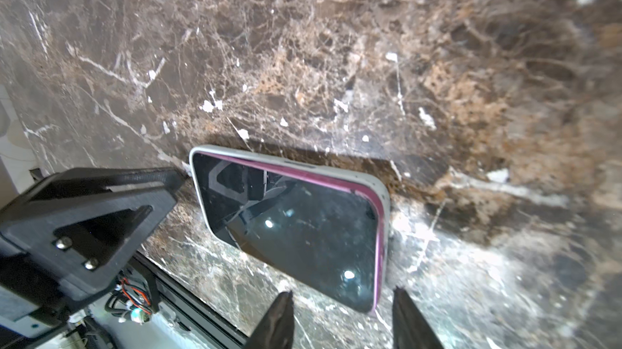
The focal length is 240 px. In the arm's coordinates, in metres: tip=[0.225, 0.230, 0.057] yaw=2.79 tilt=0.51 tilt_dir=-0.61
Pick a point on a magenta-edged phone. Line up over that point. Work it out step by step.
Magenta-edged phone: at (301, 215)
Spot straight below the gripper: (370, 253)
Gap right in the image ~ -0.042 m
Gap up in the image ~ 0.009 m
Image right, in the arm's axes = (cos(yaw), sin(yaw)) = (cos(2.79), sin(2.79)) = (-0.939, 0.344)
Image up, in the arm's axes = (-sin(yaw), cos(yaw)) = (-0.344, -0.939)
Move = gap right * image right + gap up * image up = -0.042 * (-0.939, 0.344) + 0.009 * (-0.344, -0.939) = (0.036, -0.023) m
Goal = tip + move = (0.225, 0.230) + (0.036, -0.023) = (0.261, 0.207) m
Length of the move = sqrt(0.036**2 + (-0.023)**2) = 0.043 m
Lined up before moving (within 0.02 m)? 0.043 >= 0.02, so no
